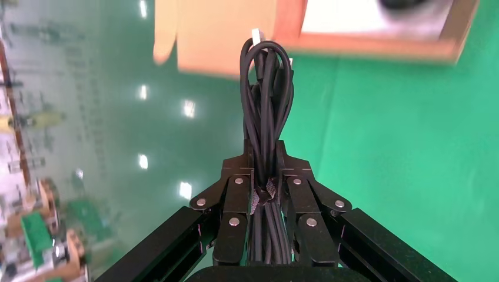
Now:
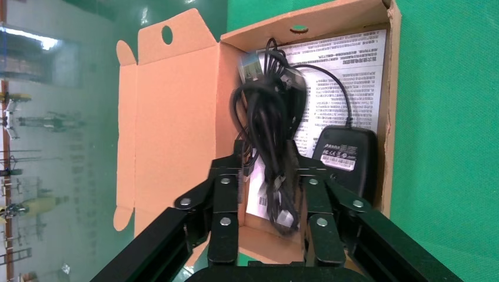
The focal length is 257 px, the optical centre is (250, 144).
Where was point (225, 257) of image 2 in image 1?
on the gripper
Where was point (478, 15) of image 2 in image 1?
out of view
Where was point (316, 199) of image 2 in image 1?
on the gripper
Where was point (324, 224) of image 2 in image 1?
on the gripper
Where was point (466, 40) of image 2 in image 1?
out of view
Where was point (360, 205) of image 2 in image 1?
on the gripper
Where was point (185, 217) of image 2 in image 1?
on the gripper
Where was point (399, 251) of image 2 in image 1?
on the gripper
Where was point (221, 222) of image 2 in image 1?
on the gripper
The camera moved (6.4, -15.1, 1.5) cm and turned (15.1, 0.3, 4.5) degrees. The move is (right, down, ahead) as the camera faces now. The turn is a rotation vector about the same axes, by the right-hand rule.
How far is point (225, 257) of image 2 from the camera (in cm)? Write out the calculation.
Same point in image 1: it moves with the camera, so can't triangulate
Depth by eye ~ 7.9 cm
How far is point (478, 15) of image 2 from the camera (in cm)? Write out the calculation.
Same point in image 1: out of view, so can't triangulate
Depth by eye ~ 17.7 cm
